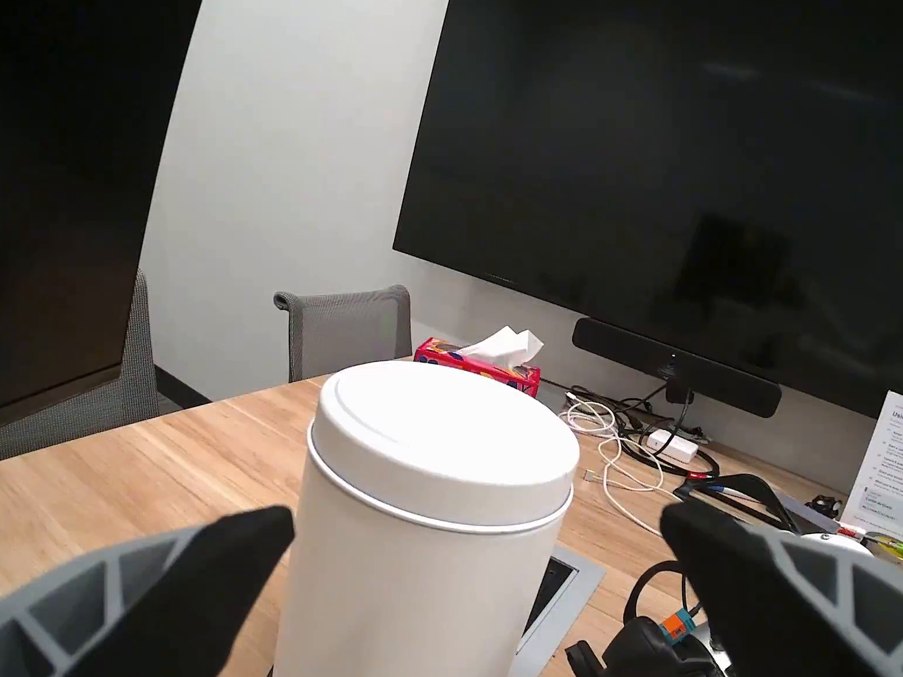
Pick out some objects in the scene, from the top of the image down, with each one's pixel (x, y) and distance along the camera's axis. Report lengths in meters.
gray mesh chair: [328, 334]; 1.146 m
red tissue box: [527, 379]; 1.020 m
black soundbar: [759, 396]; 1.131 m
white cable: [584, 417]; 1.253 m
white power adapter: [660, 441]; 1.145 m

